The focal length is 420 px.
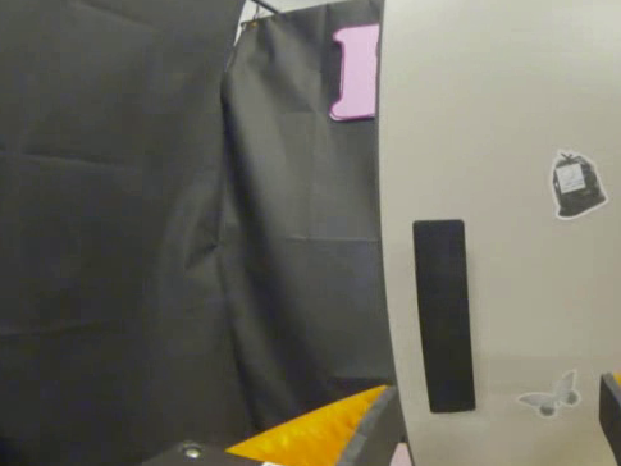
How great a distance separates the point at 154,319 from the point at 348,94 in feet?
3.063

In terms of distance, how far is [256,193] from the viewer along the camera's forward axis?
1.234 meters

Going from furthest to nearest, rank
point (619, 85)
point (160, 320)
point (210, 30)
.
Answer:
1. point (210, 30)
2. point (160, 320)
3. point (619, 85)

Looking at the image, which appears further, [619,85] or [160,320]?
[160,320]

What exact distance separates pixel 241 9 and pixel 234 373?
145.7 centimetres

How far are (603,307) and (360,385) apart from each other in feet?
3.097

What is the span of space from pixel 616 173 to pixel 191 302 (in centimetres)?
112.8

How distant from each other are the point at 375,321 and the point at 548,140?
2.938ft

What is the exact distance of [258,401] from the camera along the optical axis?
1.204 meters

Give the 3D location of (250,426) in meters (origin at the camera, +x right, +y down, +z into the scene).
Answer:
(-0.260, 0.687, 1.188)

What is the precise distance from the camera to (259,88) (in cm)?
131.5

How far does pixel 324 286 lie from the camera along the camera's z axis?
1.128 metres

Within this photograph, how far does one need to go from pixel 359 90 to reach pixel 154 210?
73.0 cm

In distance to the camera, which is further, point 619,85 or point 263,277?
point 263,277

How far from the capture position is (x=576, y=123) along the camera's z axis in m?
0.222

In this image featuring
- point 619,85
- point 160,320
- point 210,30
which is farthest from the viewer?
point 210,30

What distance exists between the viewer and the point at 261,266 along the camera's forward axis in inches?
48.00

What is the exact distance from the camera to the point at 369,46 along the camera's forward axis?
46.41 inches

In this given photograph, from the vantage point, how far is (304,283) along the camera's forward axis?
3.778ft

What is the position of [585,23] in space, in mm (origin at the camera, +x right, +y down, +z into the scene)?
(188, -175, 211)

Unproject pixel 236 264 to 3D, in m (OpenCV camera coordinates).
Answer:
(-0.231, 0.109, 1.242)

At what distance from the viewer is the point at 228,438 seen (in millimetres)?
1115

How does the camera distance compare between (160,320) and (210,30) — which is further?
(210,30)
